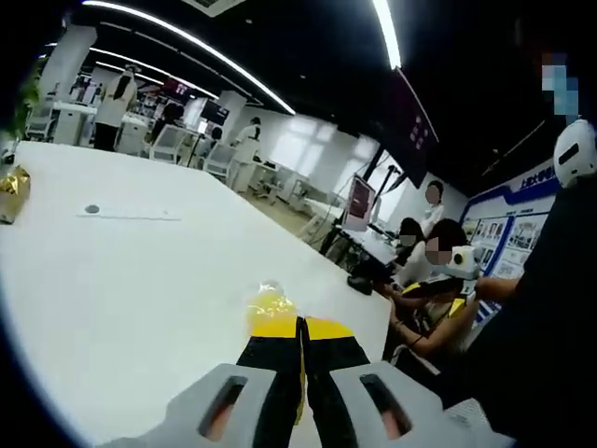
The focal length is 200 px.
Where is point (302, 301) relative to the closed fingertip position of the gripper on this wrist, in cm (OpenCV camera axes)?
(0.3, 11.7, 28.4)

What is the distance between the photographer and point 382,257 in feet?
2.51

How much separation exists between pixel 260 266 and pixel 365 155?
4.75 meters

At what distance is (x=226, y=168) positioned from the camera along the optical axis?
9.735ft

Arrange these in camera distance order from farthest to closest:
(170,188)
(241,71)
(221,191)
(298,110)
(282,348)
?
(298,110)
(241,71)
(221,191)
(170,188)
(282,348)

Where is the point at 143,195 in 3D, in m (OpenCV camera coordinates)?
(-0.460, -0.083, 0.430)

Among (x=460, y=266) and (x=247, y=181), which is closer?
(x=460, y=266)

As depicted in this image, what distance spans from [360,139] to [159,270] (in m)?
5.14

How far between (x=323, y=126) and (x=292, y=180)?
5.742 ft

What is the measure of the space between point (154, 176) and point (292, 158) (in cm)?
491.5

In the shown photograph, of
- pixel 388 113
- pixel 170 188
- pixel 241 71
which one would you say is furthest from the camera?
pixel 241 71

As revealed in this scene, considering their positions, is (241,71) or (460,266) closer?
(460,266)

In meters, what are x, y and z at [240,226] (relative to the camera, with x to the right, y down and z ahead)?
(-0.200, 0.007, 0.615)

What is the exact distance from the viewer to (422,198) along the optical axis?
3.95m

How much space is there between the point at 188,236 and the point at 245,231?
0.21 m

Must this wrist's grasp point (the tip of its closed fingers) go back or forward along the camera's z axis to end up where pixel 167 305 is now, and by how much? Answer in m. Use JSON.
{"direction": "forward", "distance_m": 0.091}

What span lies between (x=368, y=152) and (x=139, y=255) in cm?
500.0

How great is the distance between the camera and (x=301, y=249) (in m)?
0.69

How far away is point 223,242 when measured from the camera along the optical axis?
0.47 metres

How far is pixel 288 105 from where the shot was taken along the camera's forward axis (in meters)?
4.85

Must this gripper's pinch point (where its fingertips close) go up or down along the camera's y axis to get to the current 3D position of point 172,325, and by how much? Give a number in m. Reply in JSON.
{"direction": "down", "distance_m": 0.082}

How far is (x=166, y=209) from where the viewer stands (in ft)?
1.47

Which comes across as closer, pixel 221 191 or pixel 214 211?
pixel 214 211

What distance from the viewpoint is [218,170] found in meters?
2.86

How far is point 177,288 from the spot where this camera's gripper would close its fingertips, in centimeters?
24.1

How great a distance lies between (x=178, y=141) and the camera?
212.2cm

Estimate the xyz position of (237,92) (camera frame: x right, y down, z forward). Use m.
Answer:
(-2.150, -4.341, 5.234)
